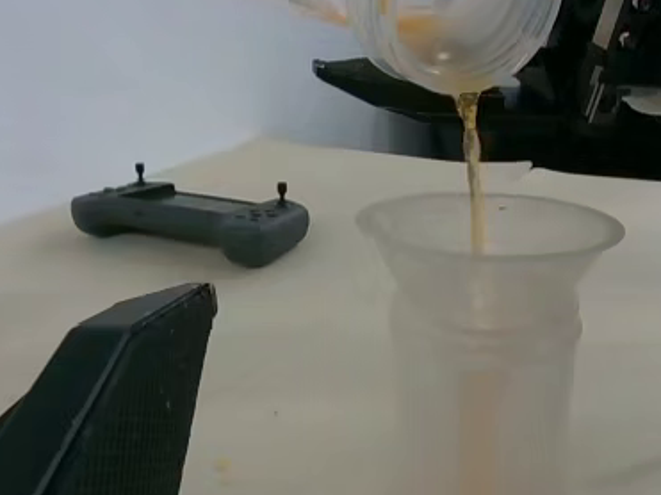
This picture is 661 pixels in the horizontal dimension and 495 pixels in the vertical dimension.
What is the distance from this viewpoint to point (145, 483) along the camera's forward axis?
0.07 m

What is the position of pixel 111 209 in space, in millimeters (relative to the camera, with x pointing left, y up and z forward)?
(189, 33, 633)

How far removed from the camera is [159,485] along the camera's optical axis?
0.259 feet

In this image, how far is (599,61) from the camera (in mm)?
173

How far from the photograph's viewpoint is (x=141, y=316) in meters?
0.08

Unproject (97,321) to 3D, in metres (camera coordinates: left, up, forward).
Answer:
(0.025, -0.008, 0.078)

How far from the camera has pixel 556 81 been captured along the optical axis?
197mm

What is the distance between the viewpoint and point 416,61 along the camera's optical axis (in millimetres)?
186

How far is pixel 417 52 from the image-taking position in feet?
0.61

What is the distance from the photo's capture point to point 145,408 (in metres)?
0.08

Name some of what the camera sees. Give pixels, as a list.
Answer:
- orange liquid (471, 168)
- bottle (481, 462)
- funnel (497, 239)
